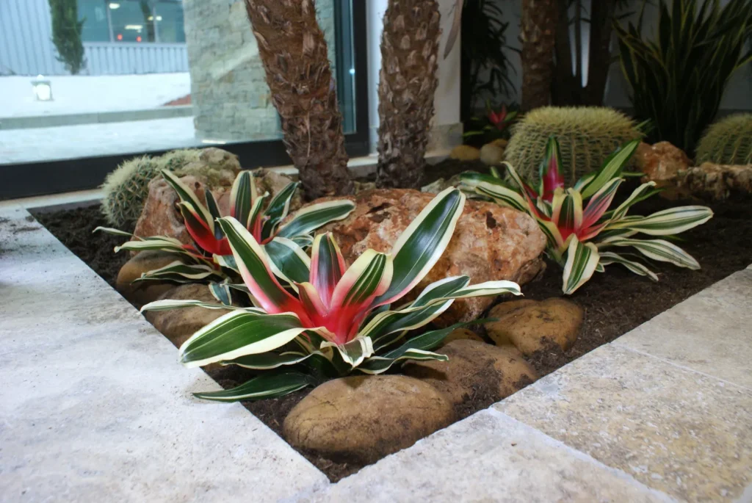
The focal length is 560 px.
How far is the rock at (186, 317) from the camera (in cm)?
104.7
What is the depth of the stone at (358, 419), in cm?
72.9
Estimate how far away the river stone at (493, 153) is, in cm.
387.0
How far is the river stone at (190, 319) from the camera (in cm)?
104.7
